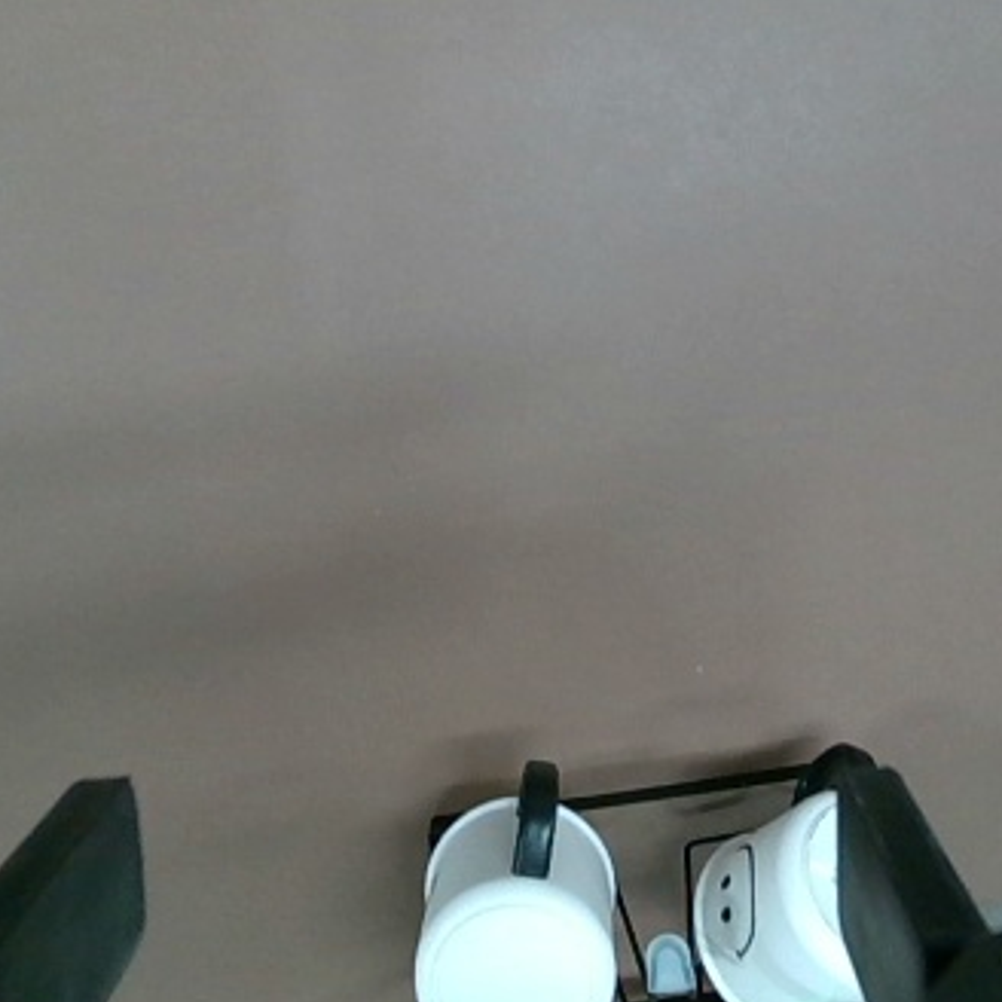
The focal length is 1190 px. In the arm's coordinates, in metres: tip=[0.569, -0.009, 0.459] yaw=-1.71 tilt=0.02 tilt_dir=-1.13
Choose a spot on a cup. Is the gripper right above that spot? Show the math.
Cup: pixel (517, 951)
Going straight down, the gripper lands at: (523, 386)
Offset right in the picture: about -0.004 m
Offset up in the picture: about -0.229 m
Picture right, in the arm's axes = (cos(yaw), sin(yaw)) = (cos(-1.71), sin(-1.71)) = (-0.139, -0.990)
Picture up, in the arm's axes = (-sin(yaw), cos(yaw)) = (0.990, -0.139)
Move = offset right * picture right + offset up * picture up = -0.004 * (-0.139, -0.990) + (-0.229) * (0.990, -0.139) = (-0.226, 0.036) m
Goal = tip + move = (0.569, -0.009) + (-0.226, 0.036) = (0.343, 0.027) m
Distance to move = sqrt((-0.226)^2 + 0.036^2) = 0.229 m
Lined up (within 0.02 m)? 0.229 >= 0.02, so no
